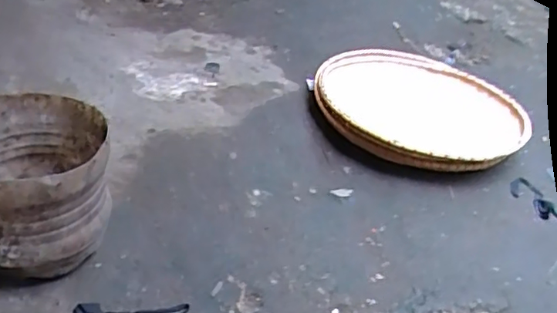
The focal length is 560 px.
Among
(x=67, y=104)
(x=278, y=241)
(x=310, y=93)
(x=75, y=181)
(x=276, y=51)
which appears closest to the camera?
(x=75, y=181)

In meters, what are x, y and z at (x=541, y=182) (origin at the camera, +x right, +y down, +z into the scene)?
(0.674, 0.066, 1.427)

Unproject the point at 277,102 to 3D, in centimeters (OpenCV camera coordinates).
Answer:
(-0.3, -15.0, 152.9)

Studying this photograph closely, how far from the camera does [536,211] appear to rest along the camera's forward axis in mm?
1320

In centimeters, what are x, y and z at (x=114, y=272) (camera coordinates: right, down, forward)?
(-28.9, 20.4, 97.9)

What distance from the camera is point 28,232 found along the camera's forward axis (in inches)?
32.38

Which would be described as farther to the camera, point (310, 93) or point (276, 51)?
point (276, 51)

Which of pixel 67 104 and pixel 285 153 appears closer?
pixel 67 104

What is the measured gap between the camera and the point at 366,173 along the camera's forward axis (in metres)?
1.379

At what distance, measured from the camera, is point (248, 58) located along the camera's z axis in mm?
1723

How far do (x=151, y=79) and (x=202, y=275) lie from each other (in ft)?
2.236

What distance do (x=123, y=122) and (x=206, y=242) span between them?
399 millimetres

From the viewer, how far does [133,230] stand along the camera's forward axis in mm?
1045

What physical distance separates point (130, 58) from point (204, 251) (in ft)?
2.359

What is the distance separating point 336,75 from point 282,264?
75.4cm

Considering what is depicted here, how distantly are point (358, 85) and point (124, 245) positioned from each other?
0.896m

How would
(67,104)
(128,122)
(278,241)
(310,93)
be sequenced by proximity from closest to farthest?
(67,104) → (278,241) → (128,122) → (310,93)

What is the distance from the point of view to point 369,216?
124.6cm

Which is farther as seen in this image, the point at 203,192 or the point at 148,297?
the point at 203,192

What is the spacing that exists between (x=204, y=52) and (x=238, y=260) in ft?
2.626

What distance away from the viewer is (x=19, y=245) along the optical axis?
0.831 metres

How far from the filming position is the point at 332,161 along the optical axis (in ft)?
4.591

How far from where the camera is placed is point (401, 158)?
1.361 meters
